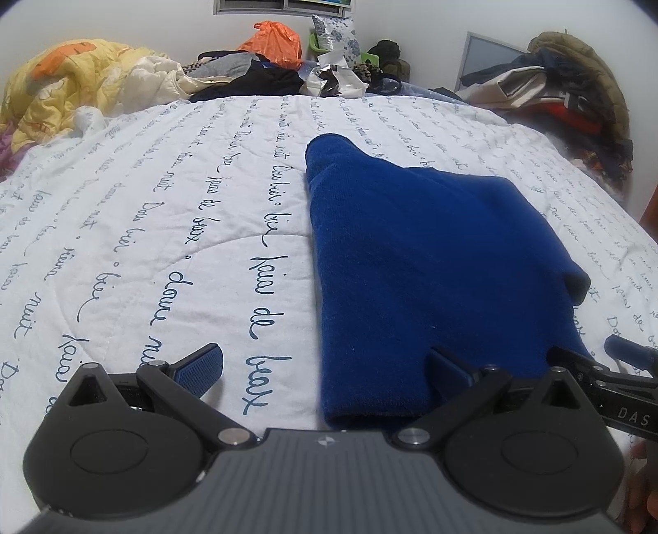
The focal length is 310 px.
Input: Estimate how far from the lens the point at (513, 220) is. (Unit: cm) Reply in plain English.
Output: Measured from the camera, the point at (513, 220) is 23.6 centimeters away.
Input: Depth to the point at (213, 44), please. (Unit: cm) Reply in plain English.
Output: Relative to the camera, the point at (213, 44) sits at a depth of 158.4 centimeters.
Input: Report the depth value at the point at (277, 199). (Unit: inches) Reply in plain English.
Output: The point at (277, 199) has a depth from the camera of 11.2 inches.
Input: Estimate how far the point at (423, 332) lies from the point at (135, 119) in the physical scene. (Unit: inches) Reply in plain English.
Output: The estimated distance from the point at (423, 332) to the point at (135, 119) is 24.9 inches.
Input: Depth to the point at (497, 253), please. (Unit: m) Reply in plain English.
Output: The camera sees the point at (497, 253) at a depth of 0.204 meters.
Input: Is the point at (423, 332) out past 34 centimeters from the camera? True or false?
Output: false
